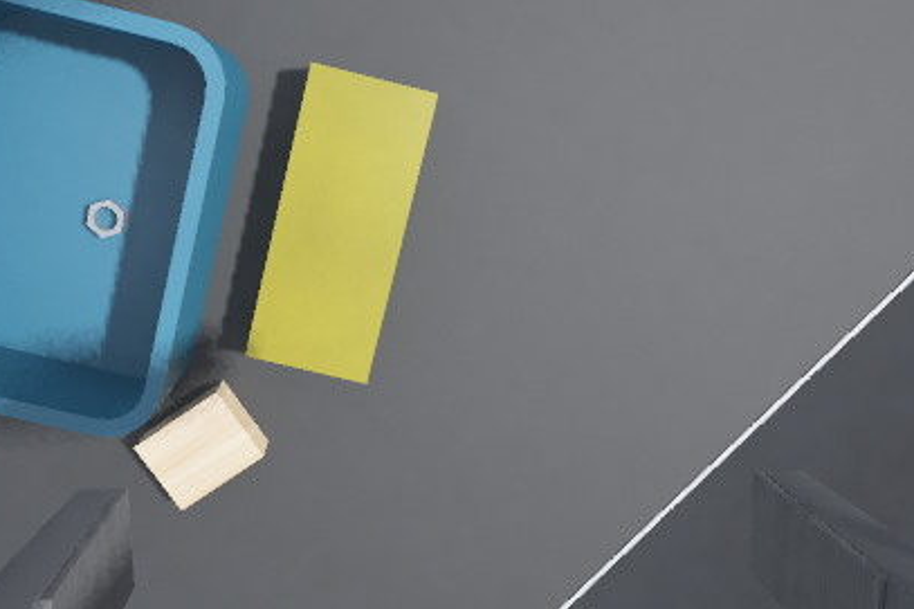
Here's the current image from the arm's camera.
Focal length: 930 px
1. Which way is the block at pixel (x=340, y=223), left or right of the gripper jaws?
Left.
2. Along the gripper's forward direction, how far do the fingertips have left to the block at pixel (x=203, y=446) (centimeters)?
20.9 cm.
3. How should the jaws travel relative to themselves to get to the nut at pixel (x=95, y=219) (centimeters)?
Left by 11.4 cm, then up by 3.0 cm, then forward by 21.8 cm.
